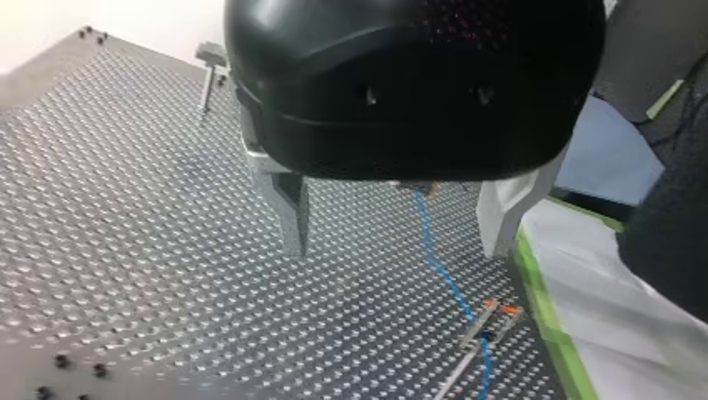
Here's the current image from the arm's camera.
Of the perforated table seen at [126, 207] and point [122, 125], the one nearer the lens is the perforated table seen at [126, 207].
Of point [673, 117] and point [197, 130], the one nearer the lens is point [197, 130].
Of point [321, 262] and point [17, 319], the one nearer the lens is point [17, 319].
Of point [640, 70] and point [333, 197], the one nearer the lens is point [333, 197].
